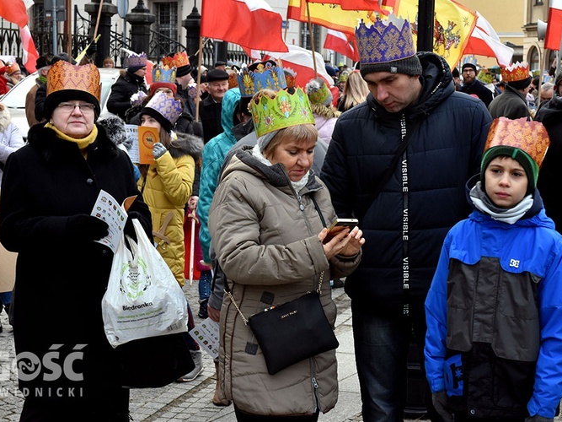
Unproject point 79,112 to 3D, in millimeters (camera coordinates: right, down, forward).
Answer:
(-950, -463, 4673)

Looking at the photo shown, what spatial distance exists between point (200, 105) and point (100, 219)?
24.9ft

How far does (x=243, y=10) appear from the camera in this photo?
11.9 metres

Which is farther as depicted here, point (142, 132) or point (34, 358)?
point (142, 132)

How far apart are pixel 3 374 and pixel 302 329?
343 centimetres

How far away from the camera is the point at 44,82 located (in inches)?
465

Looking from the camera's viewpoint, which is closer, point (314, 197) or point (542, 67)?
point (314, 197)

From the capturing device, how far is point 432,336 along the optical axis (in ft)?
13.2

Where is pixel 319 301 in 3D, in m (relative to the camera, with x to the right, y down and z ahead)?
(0.16, 0.37, 4.09)

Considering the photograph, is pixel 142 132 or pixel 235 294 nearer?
pixel 235 294

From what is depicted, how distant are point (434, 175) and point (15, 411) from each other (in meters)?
3.08

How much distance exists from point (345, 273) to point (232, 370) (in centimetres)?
63

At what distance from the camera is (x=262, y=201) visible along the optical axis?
3988 mm

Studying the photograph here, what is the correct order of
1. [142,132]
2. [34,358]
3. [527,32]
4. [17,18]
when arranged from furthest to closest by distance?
[527,32]
[17,18]
[142,132]
[34,358]

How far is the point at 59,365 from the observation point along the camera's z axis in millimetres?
4680

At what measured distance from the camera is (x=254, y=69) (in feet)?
21.2

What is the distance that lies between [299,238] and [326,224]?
20cm

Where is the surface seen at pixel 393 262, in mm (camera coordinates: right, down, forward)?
(490, 221, 4318)

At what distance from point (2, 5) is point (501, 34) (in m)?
62.1

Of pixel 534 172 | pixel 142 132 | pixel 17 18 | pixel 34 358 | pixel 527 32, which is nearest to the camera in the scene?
pixel 534 172

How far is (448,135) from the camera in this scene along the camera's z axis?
4.33 meters

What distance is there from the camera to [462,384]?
12.8ft

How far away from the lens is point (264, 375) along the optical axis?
3.96 meters
